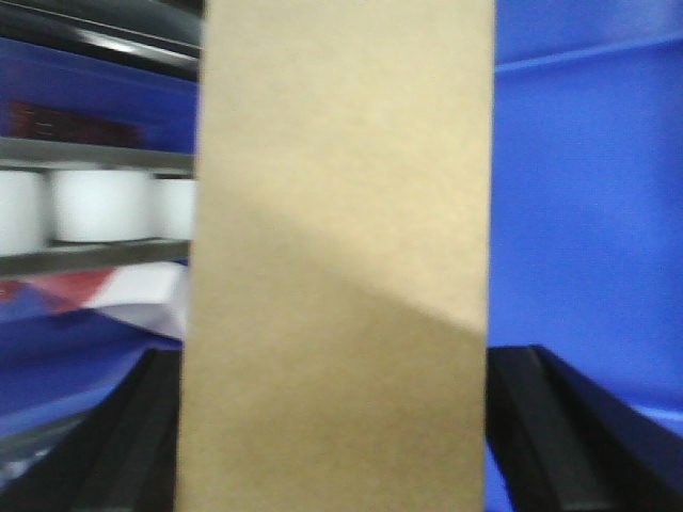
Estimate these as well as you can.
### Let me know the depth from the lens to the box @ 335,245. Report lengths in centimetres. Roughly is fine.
Depth: 9 centimetres.

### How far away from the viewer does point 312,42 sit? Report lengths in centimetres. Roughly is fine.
I'd estimate 9 centimetres.

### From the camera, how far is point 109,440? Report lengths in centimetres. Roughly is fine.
I'd estimate 8 centimetres.

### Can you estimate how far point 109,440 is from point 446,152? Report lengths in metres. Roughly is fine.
Approximately 0.07 metres.

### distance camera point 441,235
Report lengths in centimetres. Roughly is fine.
It's about 9 centimetres away.

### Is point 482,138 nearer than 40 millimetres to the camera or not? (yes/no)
No.

